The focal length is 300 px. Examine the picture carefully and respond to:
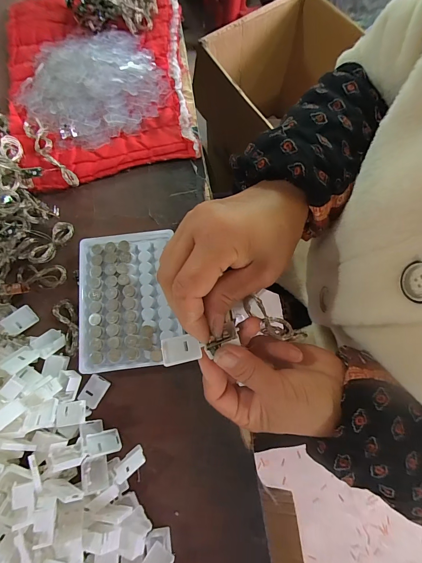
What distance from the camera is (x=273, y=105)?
969 millimetres

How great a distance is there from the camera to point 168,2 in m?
0.41

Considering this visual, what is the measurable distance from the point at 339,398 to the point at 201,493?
0.489ft

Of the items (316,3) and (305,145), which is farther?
(316,3)

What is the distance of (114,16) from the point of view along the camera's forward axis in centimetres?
38.8

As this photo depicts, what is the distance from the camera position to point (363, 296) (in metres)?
0.21

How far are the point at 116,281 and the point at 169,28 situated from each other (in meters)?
0.36

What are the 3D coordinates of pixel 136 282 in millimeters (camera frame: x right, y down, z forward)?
(-73, 1, 289)

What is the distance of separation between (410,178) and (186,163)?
24.2cm

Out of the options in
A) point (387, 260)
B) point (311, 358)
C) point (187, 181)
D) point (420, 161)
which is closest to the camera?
point (420, 161)

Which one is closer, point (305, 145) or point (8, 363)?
point (305, 145)

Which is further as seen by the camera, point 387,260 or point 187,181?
point 187,181

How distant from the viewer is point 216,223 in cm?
17.6

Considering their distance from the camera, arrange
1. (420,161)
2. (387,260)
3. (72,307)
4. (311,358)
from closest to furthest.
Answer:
(420,161) < (387,260) < (311,358) < (72,307)

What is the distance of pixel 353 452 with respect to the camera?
20.1 cm

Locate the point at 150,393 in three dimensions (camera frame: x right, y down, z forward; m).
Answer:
(-0.057, 0.104, 0.276)

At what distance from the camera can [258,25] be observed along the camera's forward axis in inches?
29.39

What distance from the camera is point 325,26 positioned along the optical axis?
2.654 feet

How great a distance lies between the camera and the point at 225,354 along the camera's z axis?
19.9cm

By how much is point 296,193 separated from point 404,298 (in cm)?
9.9

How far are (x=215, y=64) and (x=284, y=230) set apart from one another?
27.02 inches

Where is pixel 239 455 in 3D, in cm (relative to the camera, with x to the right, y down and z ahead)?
(2.5, 15.4, 26.3)

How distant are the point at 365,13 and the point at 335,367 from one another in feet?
5.43
